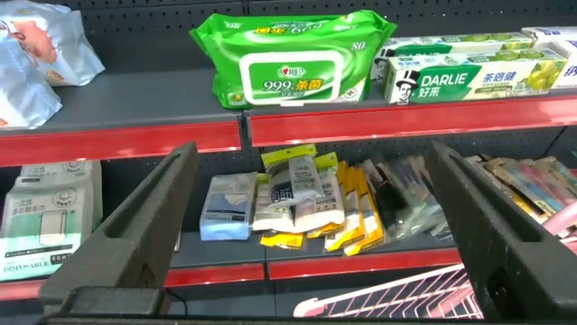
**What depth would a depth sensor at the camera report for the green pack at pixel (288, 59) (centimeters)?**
Depth: 32 centimetres.

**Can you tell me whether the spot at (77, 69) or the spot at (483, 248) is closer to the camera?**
Going with the spot at (483, 248).

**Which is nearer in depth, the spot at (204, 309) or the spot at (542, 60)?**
The spot at (542, 60), I think.

